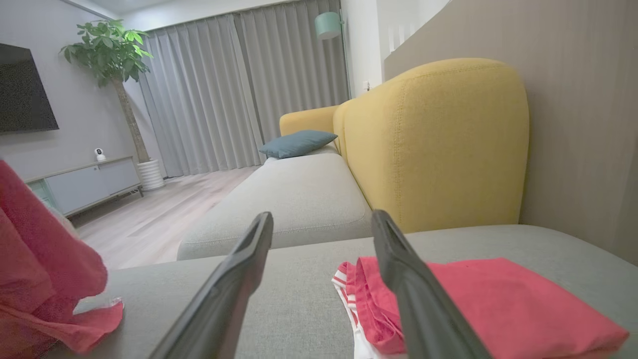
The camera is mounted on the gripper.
<question>Which one is farther, camera-wise: point (560, 318) or the seat at (309, 299)?</question>
<answer>the seat at (309, 299)</answer>
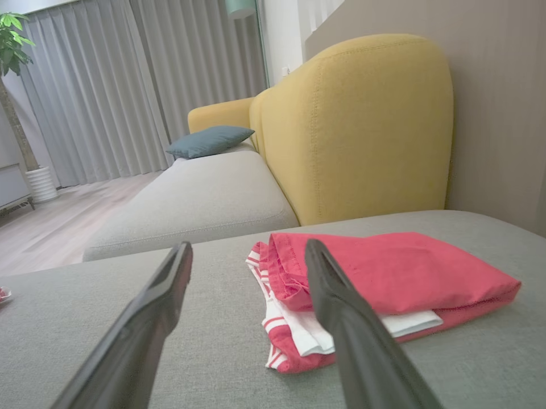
<question>Which one is farther, camera-wise: point (238, 230) or the folded red garment at (392, 272)?</question>
<answer>point (238, 230)</answer>
